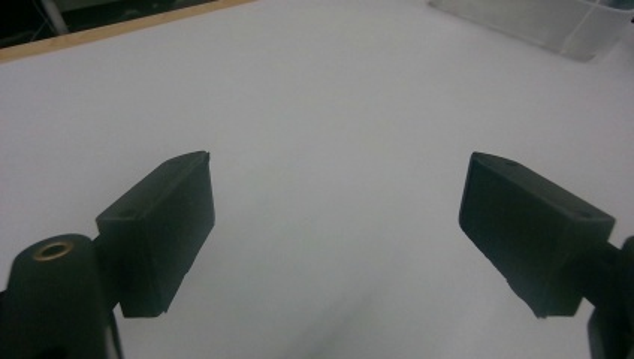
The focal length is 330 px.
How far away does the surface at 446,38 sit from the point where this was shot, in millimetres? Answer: 372 millimetres
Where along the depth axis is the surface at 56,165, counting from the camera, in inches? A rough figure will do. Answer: 8 inches
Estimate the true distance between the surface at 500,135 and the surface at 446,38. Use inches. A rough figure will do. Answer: 7 inches
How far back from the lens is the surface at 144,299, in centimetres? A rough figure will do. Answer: 7 centimetres
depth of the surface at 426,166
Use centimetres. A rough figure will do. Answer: 22 centimetres
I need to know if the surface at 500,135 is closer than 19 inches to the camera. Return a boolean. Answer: true
